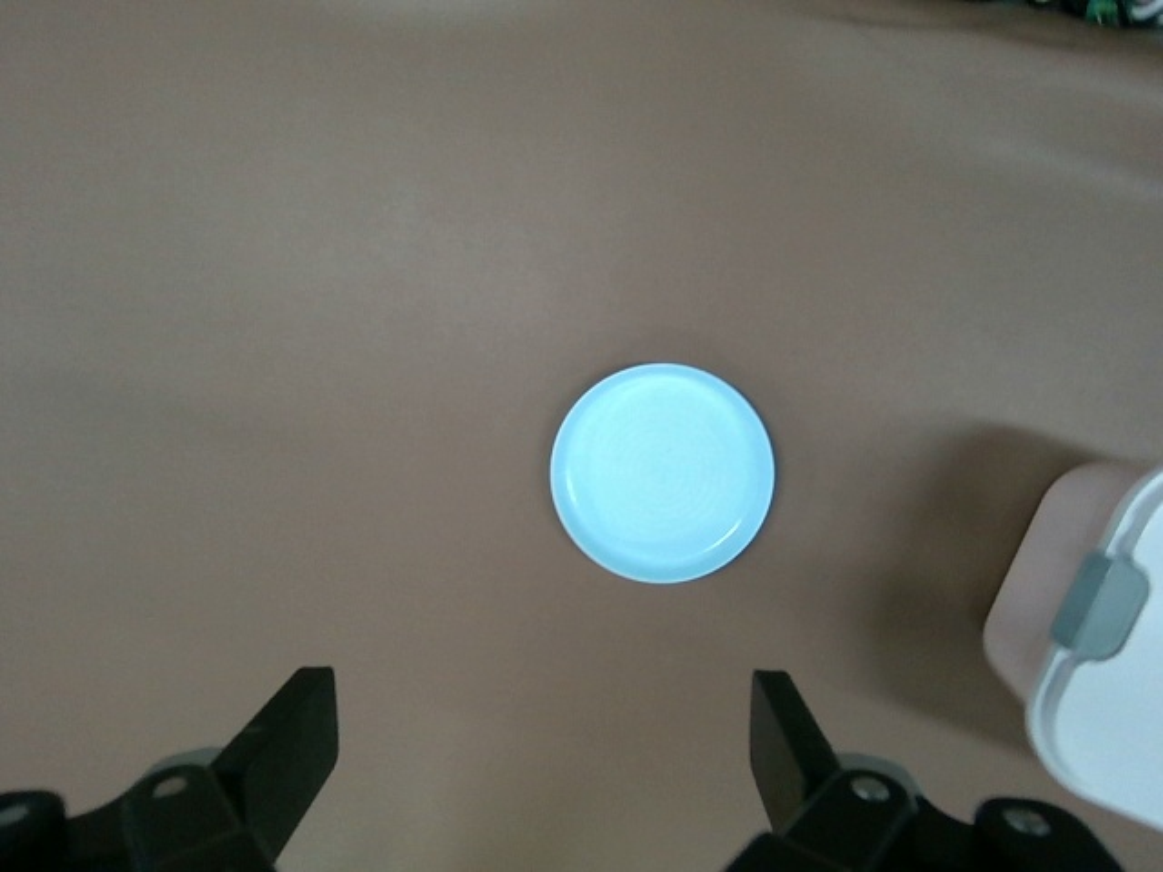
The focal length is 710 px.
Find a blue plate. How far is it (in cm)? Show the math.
Pixel: (662, 473)
Edge pixels: (583, 395), (740, 552)
Span in the image = √((740 - 583)² + (552 - 395)²) = 222 px
True span ≈ 18.7 cm
Distance from the camera = focal length × true span / span in the image = 710 × 18.7 / 222 = 59.8 cm
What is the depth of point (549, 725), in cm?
64.7
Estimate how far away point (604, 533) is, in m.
0.612
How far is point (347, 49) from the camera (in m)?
0.599
